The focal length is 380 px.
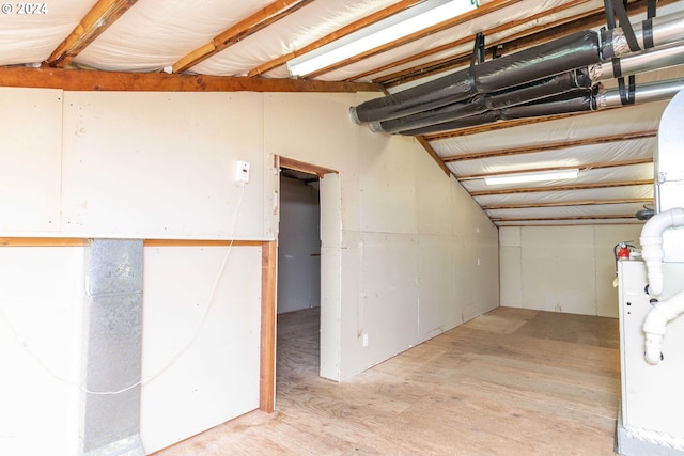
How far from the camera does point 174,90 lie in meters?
2.37

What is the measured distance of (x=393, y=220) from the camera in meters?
4.41

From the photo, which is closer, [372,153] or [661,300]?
[661,300]

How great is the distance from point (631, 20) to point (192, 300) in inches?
138

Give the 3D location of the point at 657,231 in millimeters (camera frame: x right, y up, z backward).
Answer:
(1882, -19, -2240)

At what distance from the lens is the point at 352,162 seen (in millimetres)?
3789

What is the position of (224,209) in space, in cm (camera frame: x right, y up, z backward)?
(-81, 13, -261)

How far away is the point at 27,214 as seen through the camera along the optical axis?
184cm

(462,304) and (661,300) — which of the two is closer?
(661,300)

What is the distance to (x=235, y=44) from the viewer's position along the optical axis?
2.18 metres

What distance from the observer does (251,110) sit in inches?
110

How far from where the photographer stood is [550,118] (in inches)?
163

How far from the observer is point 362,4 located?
2.10 metres

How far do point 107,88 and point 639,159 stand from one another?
5581 millimetres

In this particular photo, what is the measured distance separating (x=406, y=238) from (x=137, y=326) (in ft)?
10.5

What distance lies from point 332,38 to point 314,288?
243 inches

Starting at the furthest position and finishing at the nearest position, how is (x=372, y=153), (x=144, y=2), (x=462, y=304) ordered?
(x=462, y=304) → (x=372, y=153) → (x=144, y=2)

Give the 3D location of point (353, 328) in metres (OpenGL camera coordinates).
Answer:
(0.11, -0.99, -3.70)

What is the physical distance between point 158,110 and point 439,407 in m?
2.96

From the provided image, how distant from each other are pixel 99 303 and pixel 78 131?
0.93m

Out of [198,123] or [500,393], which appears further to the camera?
[500,393]

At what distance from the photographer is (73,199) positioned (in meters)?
1.97

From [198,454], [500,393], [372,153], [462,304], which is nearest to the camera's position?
[198,454]
